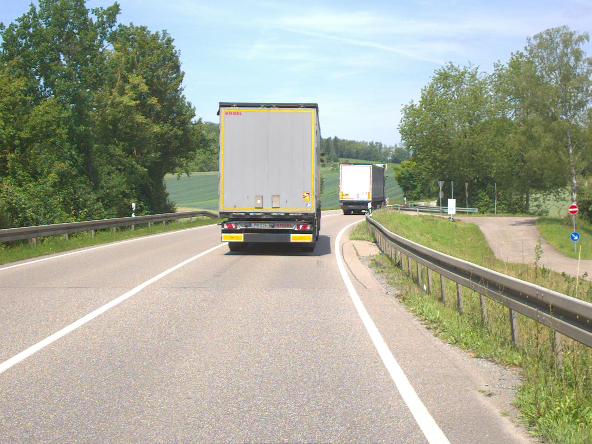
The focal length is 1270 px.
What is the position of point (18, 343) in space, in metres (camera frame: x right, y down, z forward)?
(-2.89, 1.26, 13.17)

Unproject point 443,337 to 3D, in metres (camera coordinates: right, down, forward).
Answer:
(1.63, 1.27, 14.05)

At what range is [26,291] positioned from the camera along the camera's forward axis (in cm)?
2034

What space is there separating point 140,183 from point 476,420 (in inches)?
2147

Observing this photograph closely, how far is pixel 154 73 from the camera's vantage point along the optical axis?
66839 millimetres

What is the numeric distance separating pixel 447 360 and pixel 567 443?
452 centimetres

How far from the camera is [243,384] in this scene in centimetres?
1043

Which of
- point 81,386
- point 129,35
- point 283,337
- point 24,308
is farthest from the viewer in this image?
point 129,35

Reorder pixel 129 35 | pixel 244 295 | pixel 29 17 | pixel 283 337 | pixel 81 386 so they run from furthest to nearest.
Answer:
pixel 129 35
pixel 29 17
pixel 244 295
pixel 283 337
pixel 81 386

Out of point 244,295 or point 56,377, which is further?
point 244,295

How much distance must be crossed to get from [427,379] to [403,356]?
1.53 meters

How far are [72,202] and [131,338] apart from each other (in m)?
41.1

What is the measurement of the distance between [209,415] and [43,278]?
15076mm

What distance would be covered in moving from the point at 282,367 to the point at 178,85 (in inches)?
2249

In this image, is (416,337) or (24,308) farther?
(24,308)

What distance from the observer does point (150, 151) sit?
68863 millimetres

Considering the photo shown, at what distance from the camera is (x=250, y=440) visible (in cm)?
799

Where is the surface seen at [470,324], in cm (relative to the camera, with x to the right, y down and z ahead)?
(193, 113, 1407)

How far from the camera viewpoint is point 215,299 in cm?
1907

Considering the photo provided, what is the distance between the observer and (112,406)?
9.27m

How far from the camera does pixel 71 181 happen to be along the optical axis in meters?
54.9

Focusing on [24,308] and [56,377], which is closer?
[56,377]

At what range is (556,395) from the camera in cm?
869
